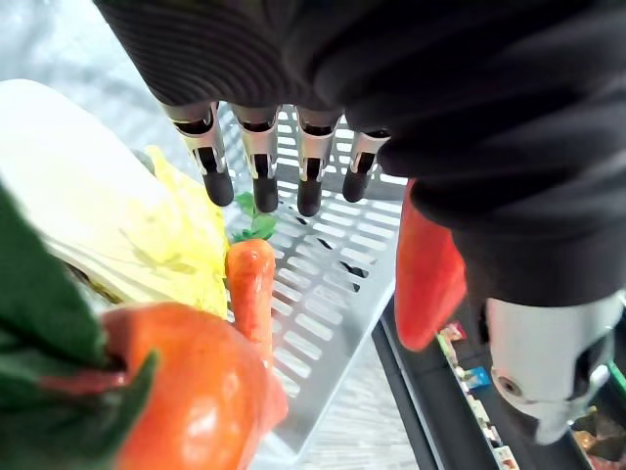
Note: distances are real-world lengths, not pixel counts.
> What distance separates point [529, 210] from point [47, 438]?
4.8 inches
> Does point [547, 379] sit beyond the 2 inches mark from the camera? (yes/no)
yes
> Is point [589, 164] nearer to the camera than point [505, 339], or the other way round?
point [589, 164]
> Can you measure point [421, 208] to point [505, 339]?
2.0 inches
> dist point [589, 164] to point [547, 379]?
2.4 inches
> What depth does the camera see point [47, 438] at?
2.4 inches
